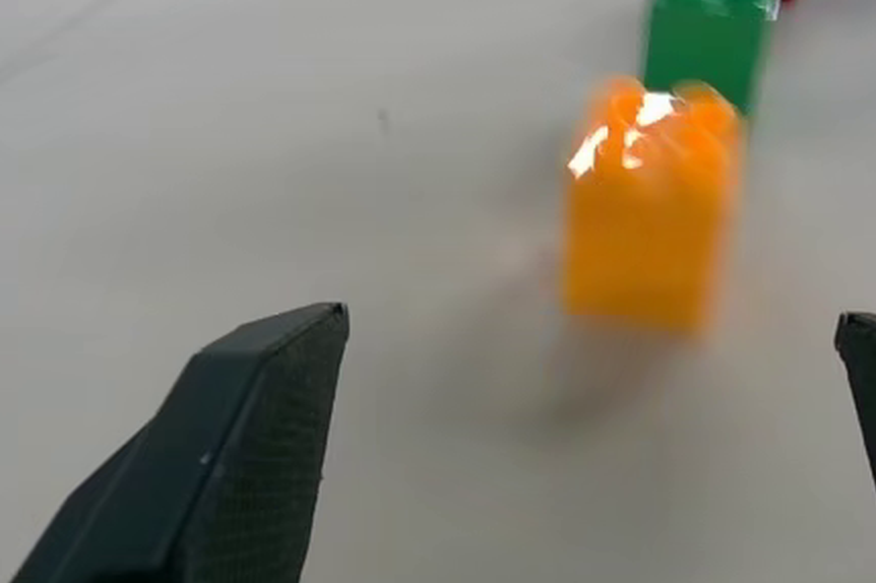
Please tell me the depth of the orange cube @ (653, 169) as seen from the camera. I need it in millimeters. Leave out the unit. 162
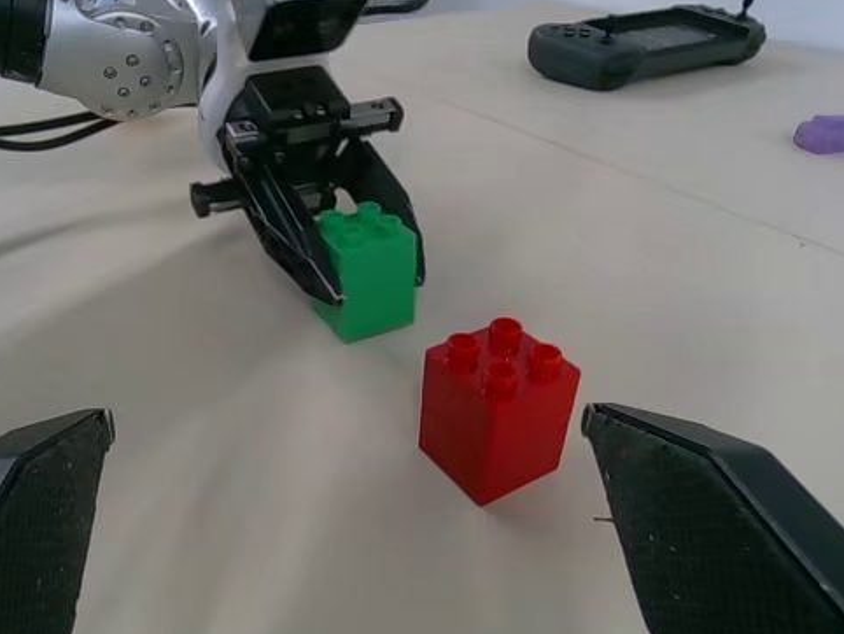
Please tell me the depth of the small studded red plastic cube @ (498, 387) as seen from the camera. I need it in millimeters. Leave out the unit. 178
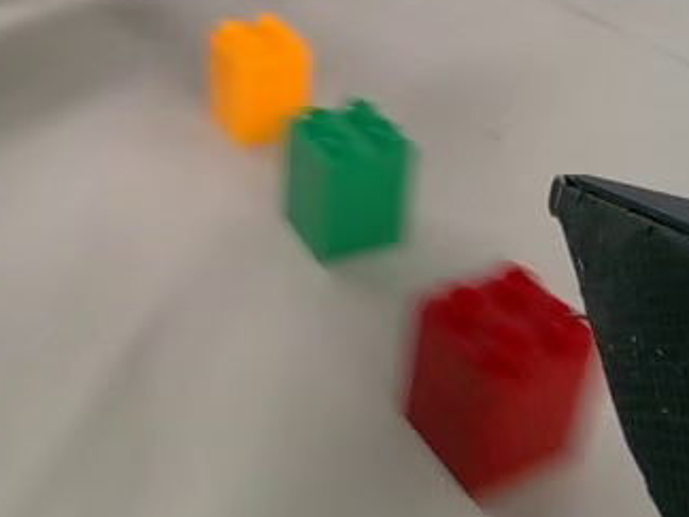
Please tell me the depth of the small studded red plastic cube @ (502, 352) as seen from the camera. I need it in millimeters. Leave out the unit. 175
